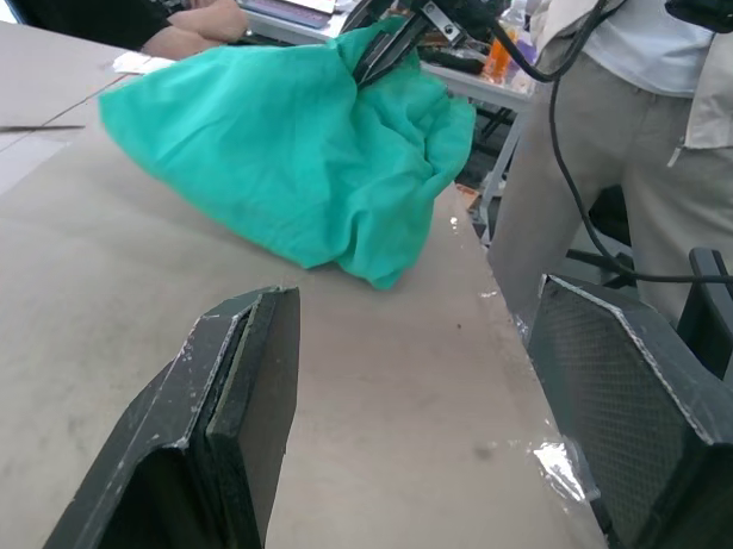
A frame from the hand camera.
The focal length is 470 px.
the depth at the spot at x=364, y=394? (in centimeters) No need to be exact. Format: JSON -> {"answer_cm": 24}
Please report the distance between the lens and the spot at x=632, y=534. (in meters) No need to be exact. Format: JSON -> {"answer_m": 0.07}
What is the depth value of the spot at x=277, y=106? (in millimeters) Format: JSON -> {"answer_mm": 290}
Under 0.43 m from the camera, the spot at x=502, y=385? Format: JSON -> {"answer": true}
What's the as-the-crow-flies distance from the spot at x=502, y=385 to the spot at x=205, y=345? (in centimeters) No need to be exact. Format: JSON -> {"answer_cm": 23}
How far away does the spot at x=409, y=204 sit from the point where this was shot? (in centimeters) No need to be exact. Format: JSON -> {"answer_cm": 30}
